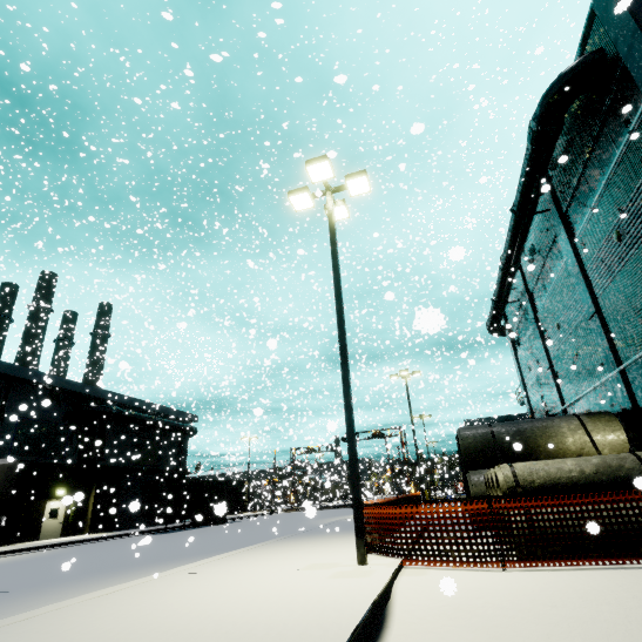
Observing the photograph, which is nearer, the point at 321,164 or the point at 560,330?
the point at 321,164

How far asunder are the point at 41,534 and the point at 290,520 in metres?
17.0

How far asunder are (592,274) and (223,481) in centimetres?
3167

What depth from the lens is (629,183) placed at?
1178 centimetres

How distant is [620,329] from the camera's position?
1367 centimetres

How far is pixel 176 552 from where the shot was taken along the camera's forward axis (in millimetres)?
14627

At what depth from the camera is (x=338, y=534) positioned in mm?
13431

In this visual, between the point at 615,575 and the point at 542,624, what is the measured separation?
2208 mm

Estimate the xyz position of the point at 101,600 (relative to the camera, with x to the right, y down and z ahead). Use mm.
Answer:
(-3681, 4721, 6237)

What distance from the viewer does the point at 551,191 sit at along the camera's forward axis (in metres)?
17.6

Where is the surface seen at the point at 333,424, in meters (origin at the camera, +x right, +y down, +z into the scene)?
(0.16, 1.20, 4.27)

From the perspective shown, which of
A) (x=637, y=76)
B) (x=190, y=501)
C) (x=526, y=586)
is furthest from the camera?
(x=190, y=501)

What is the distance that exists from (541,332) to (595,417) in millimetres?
10354

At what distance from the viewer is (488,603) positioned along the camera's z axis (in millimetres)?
4984

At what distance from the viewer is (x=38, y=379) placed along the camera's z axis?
26.1 metres

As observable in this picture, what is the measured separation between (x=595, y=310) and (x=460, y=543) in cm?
1261

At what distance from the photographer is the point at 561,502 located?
658cm

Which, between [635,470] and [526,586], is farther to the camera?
[635,470]

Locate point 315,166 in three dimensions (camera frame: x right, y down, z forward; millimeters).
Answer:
(-130, -4204, 10508)

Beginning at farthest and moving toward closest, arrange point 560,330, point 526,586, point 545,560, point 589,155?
point 560,330
point 589,155
point 545,560
point 526,586

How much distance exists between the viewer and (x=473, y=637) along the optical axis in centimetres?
444

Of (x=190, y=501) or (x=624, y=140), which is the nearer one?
(x=624, y=140)

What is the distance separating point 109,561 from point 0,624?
32.8 ft
